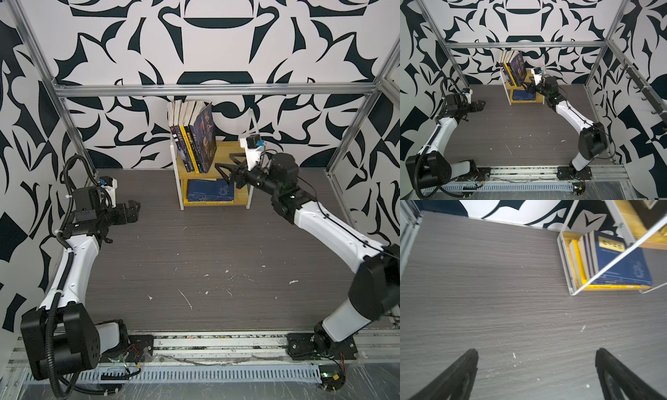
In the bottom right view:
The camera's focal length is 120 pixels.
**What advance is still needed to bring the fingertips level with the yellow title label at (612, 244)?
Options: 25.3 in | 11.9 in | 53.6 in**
11.9 in

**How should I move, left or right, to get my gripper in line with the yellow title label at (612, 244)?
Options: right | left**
right

